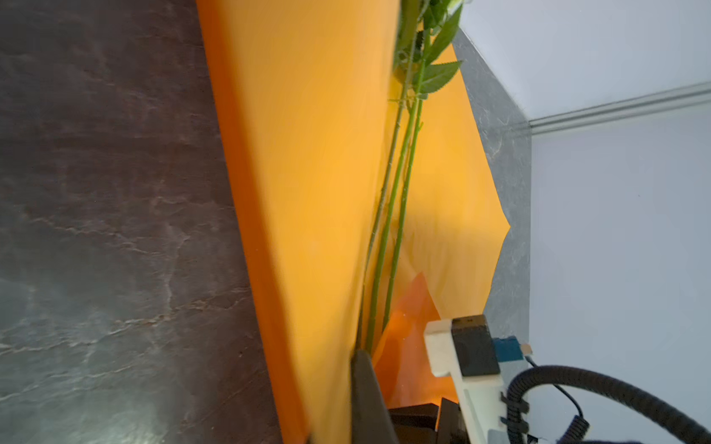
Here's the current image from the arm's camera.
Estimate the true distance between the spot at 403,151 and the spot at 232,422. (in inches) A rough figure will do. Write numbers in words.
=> Ten inches.
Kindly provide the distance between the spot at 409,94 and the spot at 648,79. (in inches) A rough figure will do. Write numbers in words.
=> Twenty-four inches.
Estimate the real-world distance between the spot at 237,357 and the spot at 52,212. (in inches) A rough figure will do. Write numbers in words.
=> Five inches.
